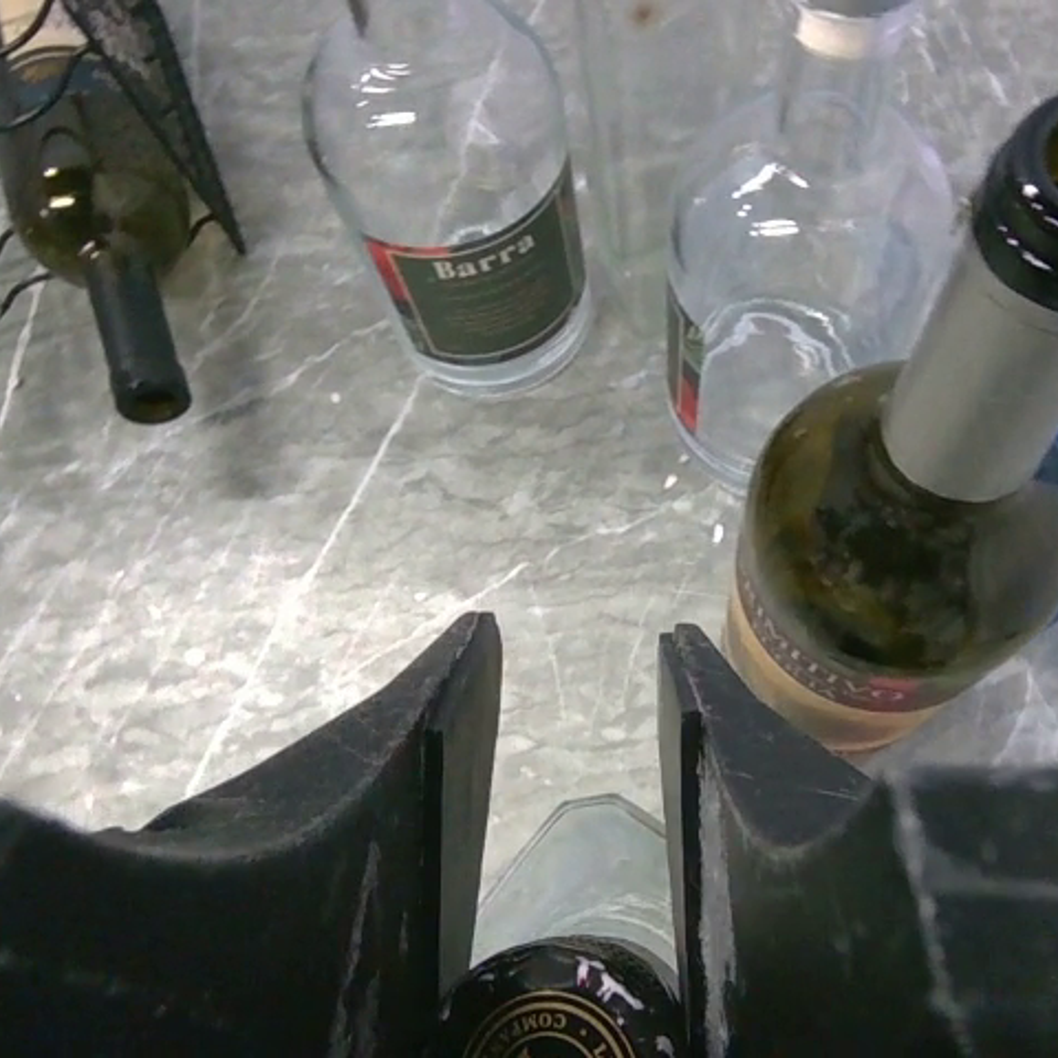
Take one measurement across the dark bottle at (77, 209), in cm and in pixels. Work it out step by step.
Actual size ≈ 7.1 cm
Opposite edges: (24, 240), (168, 159)
Size in pixels = sqrt((168 - 24)^2 + (240 - 159)^2) = 165 px
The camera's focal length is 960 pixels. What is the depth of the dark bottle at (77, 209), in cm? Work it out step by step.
Distance = focal length * actual size / size in pixels = 960 * 7.1 / 165 = 41.3 cm
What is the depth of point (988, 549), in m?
0.184
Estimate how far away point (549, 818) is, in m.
0.370
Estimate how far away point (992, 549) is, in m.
0.184
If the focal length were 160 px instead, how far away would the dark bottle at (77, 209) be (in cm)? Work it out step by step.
Distance = focal length * actual size / size in pixels = 160 * 7.1 / 165 = 6.9 cm
